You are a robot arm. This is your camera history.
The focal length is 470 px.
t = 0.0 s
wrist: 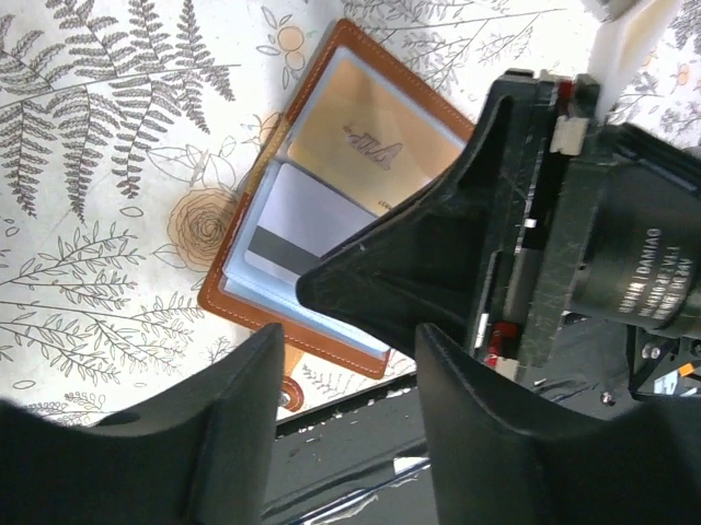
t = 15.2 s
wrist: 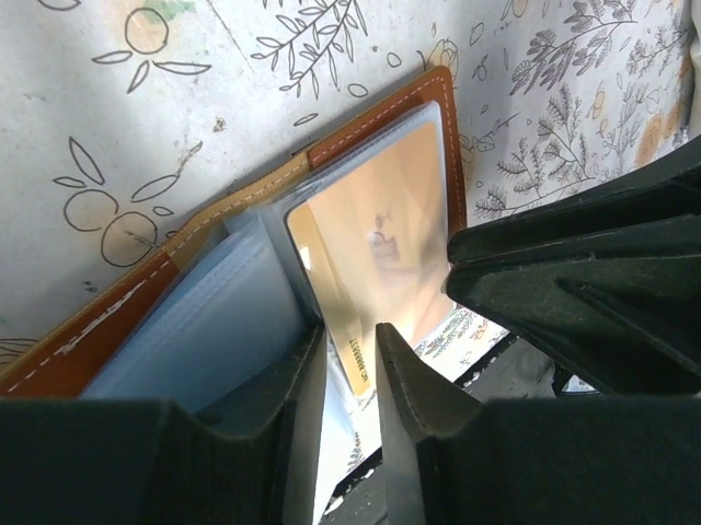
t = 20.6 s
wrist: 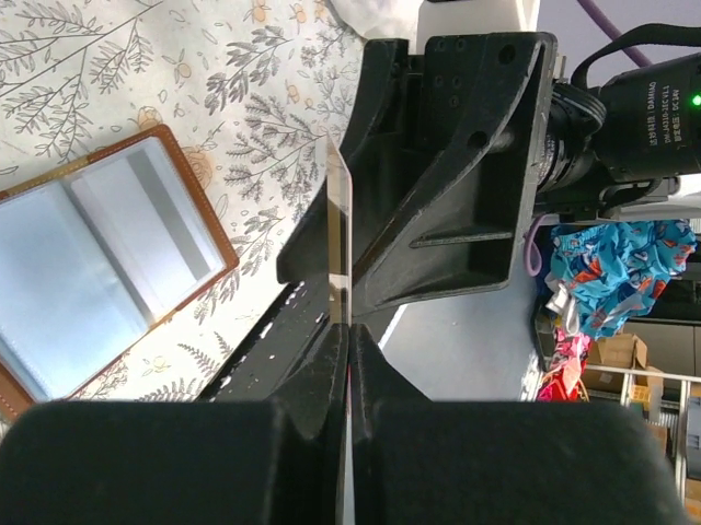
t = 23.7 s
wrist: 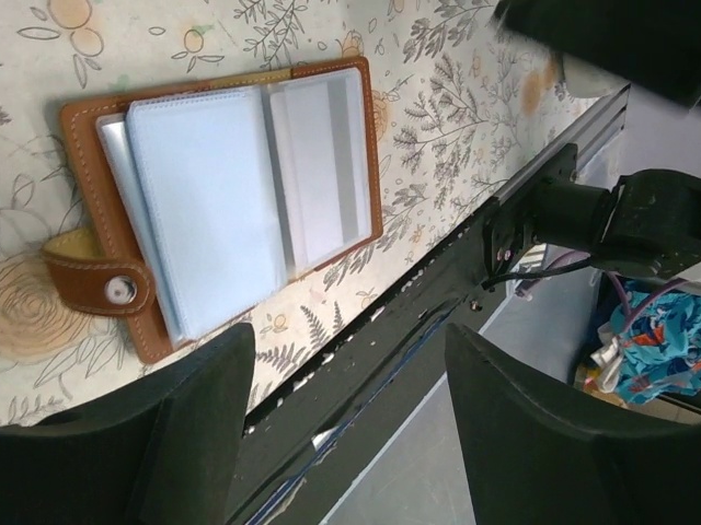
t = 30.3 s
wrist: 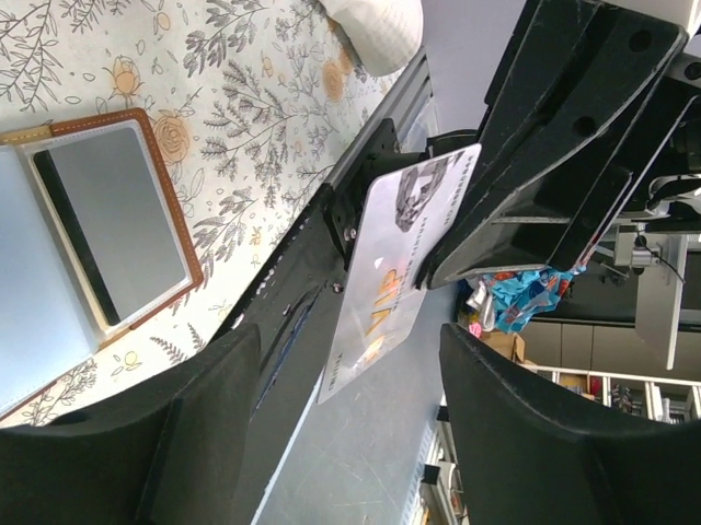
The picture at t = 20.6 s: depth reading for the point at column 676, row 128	207mm
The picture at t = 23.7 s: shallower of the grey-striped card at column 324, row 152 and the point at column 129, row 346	The point at column 129, row 346
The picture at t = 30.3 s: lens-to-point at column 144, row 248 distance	245mm
